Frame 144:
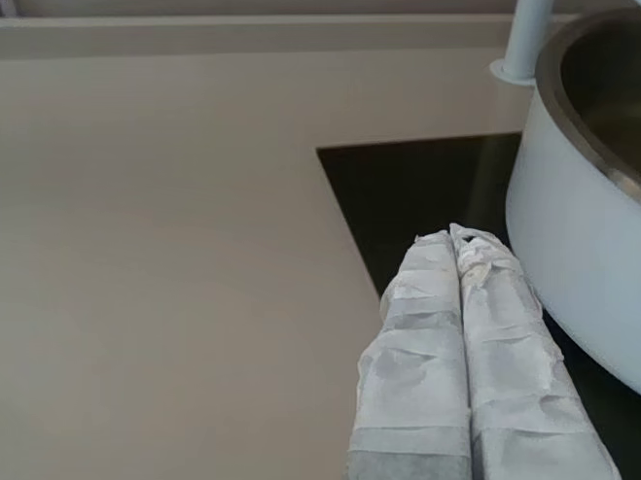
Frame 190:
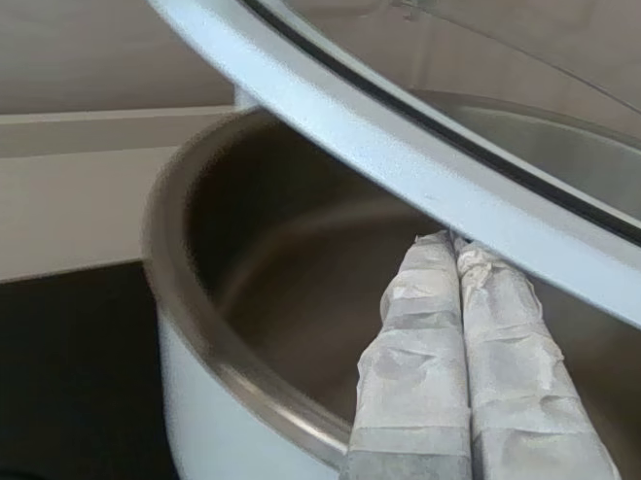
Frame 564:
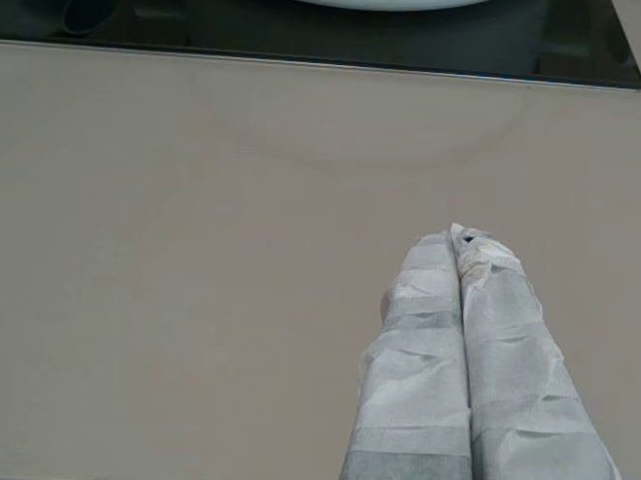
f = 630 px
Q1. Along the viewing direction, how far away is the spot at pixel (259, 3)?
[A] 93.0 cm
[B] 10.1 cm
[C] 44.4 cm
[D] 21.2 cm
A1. C

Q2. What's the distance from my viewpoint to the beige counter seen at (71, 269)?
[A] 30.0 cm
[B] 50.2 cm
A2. A

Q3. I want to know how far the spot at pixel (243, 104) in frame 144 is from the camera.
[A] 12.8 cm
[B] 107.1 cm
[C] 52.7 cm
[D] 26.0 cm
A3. C

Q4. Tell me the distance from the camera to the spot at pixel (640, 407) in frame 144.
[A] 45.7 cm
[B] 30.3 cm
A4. B

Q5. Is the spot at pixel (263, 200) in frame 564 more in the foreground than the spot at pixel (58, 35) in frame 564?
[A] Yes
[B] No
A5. A

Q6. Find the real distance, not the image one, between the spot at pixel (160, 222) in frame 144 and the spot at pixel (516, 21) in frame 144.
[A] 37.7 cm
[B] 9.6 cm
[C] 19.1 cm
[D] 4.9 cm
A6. A

